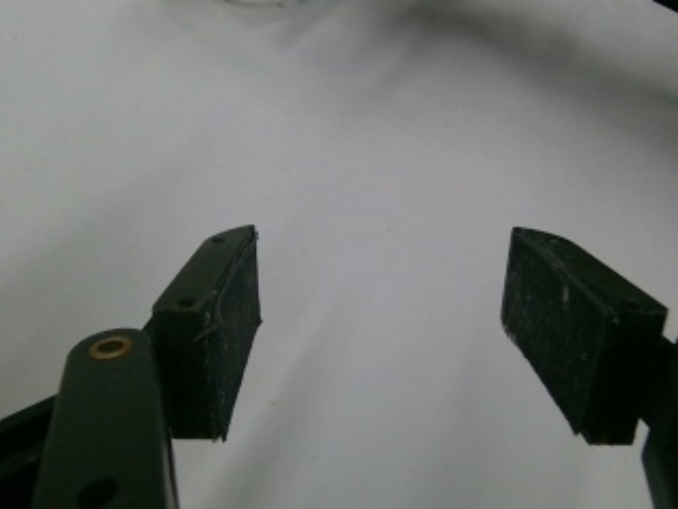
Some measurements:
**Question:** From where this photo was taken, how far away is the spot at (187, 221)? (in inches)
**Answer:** The spot at (187, 221) sits about 7.6 inches away.

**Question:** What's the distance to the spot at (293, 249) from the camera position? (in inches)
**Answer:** 7.8 inches.

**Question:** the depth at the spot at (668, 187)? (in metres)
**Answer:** That's 0.274 metres.

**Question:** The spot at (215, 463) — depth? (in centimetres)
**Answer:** Roughly 15.2 centimetres.

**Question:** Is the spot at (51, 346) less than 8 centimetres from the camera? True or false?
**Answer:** False

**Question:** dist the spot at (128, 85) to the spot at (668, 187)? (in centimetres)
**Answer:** Best guess: 30.7 centimetres.

